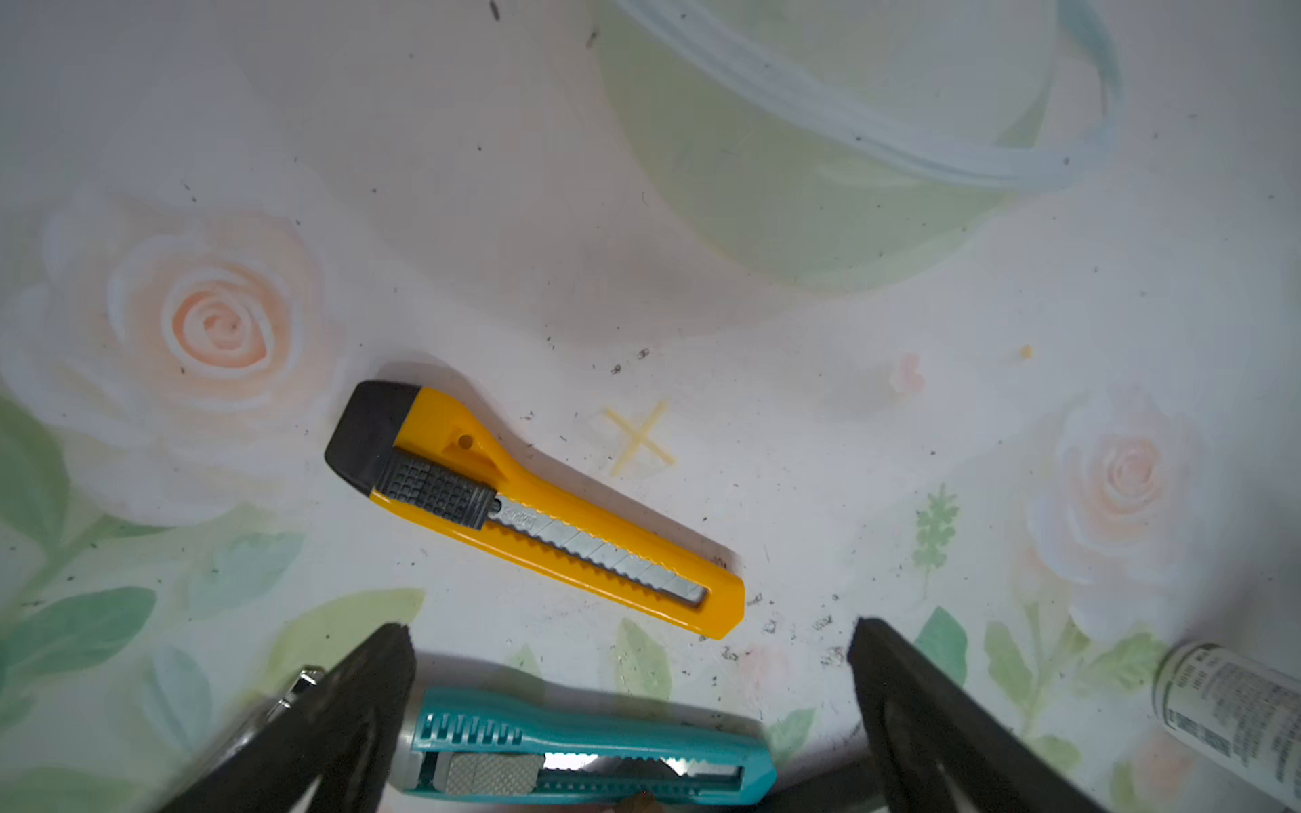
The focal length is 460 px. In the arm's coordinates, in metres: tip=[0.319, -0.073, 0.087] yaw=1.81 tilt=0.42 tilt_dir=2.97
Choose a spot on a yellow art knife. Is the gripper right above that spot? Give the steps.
Yellow art knife: pixel (555, 522)
Going straight down, the gripper lands at: (604, 528)
Gap right in the image ≈ -0.017 m
Gap up in the image ≈ 0.003 m
Image right, in the arm's axes = (cos(yaw), sin(yaw)) = (cos(1.81), sin(1.81)) = (-0.237, 0.972)
Image up, in the arm's axes = (-sin(yaw), cos(yaw)) = (-0.972, -0.237)
Move = gap right × image right + gap up × image up = -0.017 × (-0.237, 0.972) + 0.003 × (-0.972, -0.237) = (0.001, -0.017) m
Goal = tip + move = (0.319, -0.073) + (0.001, -0.017) = (0.320, -0.090) m
Length of the move = √(0.001² + (-0.017)²) = 0.017 m
Lined up (within 0.02 m)? 0.017 < 0.02, so yes
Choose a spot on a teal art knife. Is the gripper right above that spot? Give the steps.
Teal art knife: pixel (585, 745)
Going straight down, the gripper lands at: (604, 528)
Gap right in the image ≈ -0.008 m
Gap up in the image ≈ -0.073 m
Image right, in the arm's axes = (cos(yaw), sin(yaw)) = (cos(1.81), sin(1.81)) = (-0.237, 0.972)
Image up, in the arm's axes = (-sin(yaw), cos(yaw)) = (-0.972, -0.237)
Move = gap right × image right + gap up × image up = -0.008 × (-0.237, 0.972) + (-0.073) × (-0.972, -0.237) = (0.073, 0.010) m
Goal = tip + move = (0.319, -0.073) + (0.073, 0.010) = (0.392, -0.063) m
Length of the move = √(0.073² + 0.010²) = 0.074 m
Lined up (within 0.02 m)? 0.074 ≥ 0.02, so no
